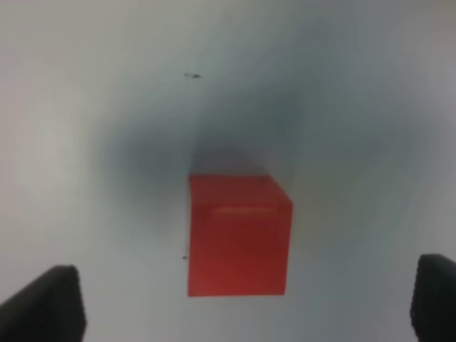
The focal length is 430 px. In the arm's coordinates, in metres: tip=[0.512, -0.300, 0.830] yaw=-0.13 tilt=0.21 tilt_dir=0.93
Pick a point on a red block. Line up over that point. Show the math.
Red block: pixel (241, 213)
Spot straight below the gripper: (224, 224)
Offset right in the image ≈ 0.008 m
Offset up in the image ≈ 0.004 m
Image right, in the arm's axes = (cos(yaw), sin(yaw)) = (cos(-0.13), sin(-0.13)) = (0.992, -0.130)
Image up, in the arm's axes = (-sin(yaw), cos(yaw)) = (0.130, 0.992)
Move = offset right * image right + offset up * image up = 0.008 * (0.992, -0.130) + 0.004 * (0.130, 0.992) = (0.008, 0.003) m
Goal = tip + move = (0.512, -0.300) + (0.008, 0.003) = (0.520, -0.297) m
Length of the move = sqrt(0.008^2 + 0.003^2) = 0.009 m
Lined up before moving (within 0.02 m)? 0.009 < 0.02, so yes
